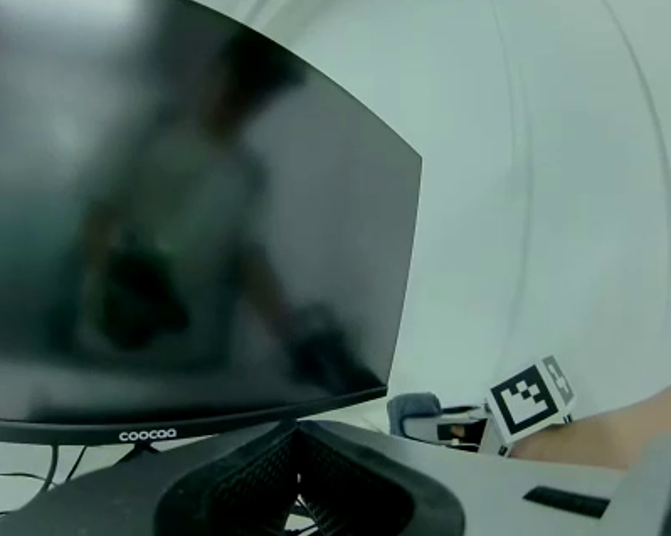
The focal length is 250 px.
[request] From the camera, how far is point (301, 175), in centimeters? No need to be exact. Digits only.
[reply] 23
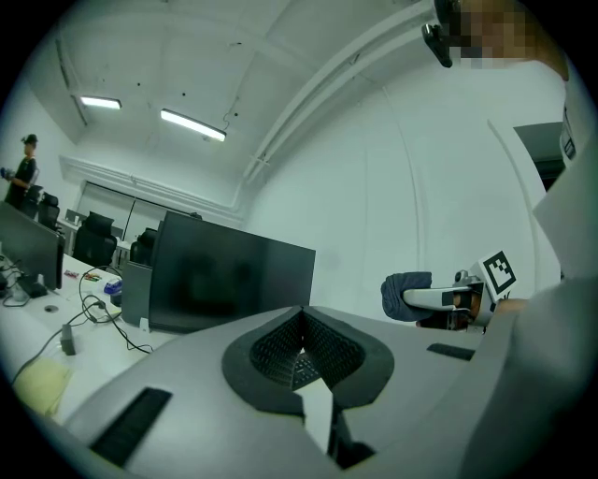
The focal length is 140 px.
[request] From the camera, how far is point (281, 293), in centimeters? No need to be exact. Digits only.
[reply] 55
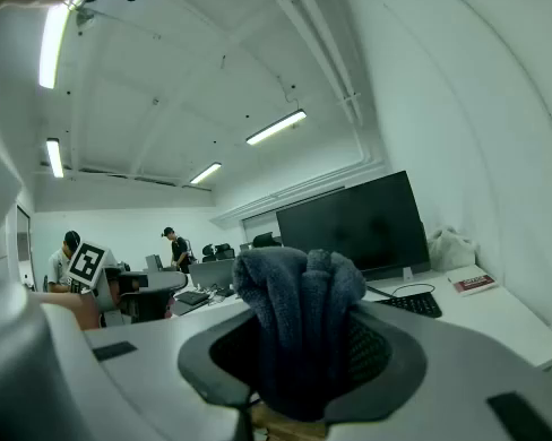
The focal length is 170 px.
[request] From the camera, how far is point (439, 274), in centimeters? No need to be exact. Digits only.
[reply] 51
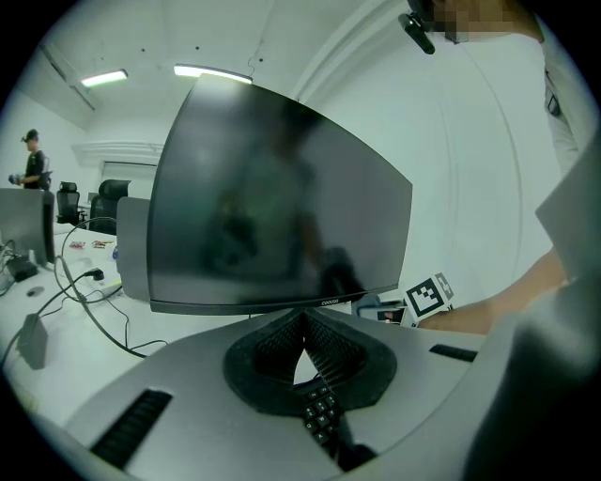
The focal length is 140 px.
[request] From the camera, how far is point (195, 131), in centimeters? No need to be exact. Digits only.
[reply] 13
